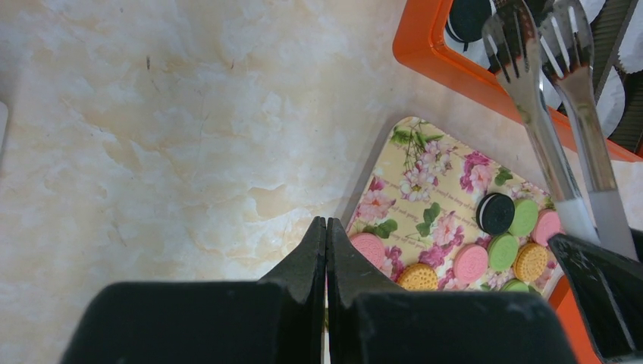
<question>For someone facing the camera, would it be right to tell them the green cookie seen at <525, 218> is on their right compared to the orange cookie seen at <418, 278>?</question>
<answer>no</answer>
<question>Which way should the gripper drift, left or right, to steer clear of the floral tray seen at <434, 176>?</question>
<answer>left</answer>
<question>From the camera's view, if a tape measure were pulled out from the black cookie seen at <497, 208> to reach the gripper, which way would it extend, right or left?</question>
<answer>left</answer>
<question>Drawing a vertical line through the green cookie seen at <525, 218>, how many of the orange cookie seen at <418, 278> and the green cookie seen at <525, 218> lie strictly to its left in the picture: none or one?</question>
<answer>one</answer>
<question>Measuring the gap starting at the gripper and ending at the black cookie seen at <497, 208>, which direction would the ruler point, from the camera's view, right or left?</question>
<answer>right</answer>
